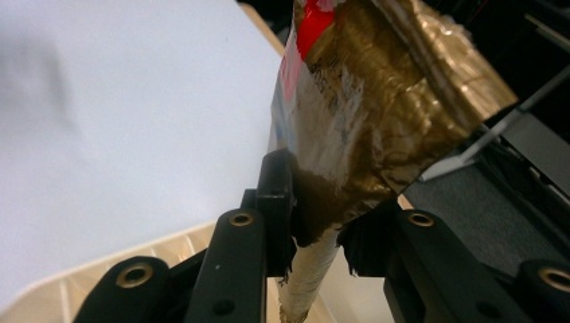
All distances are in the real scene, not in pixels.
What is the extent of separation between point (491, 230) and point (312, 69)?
1.651m

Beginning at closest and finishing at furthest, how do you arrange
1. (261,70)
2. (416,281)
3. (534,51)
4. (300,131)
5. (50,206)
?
1. (416,281)
2. (300,131)
3. (50,206)
4. (261,70)
5. (534,51)

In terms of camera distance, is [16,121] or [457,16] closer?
[16,121]

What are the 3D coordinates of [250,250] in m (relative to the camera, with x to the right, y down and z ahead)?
(-0.007, 0.019, 0.061)

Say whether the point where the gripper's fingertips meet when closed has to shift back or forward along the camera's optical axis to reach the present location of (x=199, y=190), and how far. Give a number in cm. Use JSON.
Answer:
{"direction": "forward", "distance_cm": 21.0}

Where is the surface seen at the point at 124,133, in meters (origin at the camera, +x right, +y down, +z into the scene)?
(-0.187, -0.032, 0.340)

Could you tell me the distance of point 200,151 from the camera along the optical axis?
0.355 m

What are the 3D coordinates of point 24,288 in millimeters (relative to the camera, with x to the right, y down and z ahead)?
(-202, 99, 226)

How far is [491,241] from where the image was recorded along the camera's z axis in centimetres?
132.2

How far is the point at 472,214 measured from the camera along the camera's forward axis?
1399mm

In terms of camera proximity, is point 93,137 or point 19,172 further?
point 93,137

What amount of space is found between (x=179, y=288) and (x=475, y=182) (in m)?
1.819

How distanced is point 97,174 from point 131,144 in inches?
1.96

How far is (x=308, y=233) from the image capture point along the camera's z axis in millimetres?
84

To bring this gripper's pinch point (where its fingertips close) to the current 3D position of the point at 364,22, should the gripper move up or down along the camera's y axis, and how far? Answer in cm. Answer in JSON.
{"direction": "up", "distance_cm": 3.4}

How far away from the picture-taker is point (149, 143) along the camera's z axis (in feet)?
1.123

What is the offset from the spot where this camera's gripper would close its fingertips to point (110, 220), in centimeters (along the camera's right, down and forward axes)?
(-17.4, 4.9, 16.4)

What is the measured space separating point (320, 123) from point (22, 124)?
37.8 centimetres

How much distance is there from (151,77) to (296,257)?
1.309 ft

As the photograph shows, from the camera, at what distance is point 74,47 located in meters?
0.405

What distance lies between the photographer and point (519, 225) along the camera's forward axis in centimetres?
143.6

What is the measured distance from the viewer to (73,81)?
367 mm

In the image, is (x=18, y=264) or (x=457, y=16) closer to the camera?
(x=18, y=264)

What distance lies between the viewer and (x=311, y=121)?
77 millimetres

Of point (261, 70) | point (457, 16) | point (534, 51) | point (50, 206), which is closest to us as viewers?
point (50, 206)

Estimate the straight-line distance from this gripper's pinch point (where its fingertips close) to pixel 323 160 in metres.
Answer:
0.040

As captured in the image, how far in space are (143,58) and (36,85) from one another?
0.442 ft
